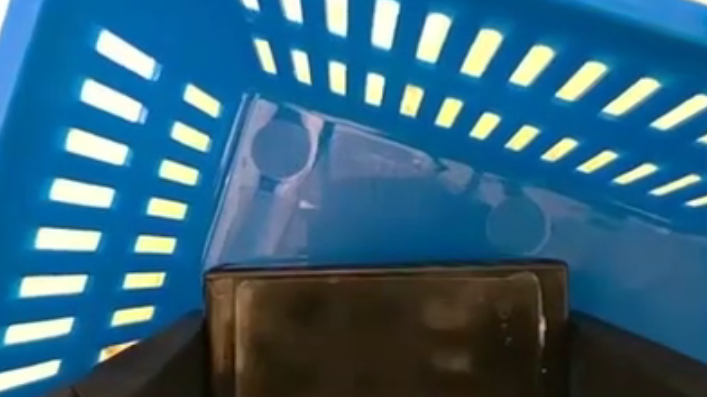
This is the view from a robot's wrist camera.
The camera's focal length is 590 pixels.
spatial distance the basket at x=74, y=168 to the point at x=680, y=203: 4 inches
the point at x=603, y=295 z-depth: 5 inches
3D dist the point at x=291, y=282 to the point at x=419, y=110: 2 inches
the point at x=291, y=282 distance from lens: 4 inches
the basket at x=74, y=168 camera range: 3 inches
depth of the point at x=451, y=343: 4 inches
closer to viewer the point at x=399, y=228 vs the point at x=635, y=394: the point at x=635, y=394
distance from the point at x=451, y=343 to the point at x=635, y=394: 1 inch
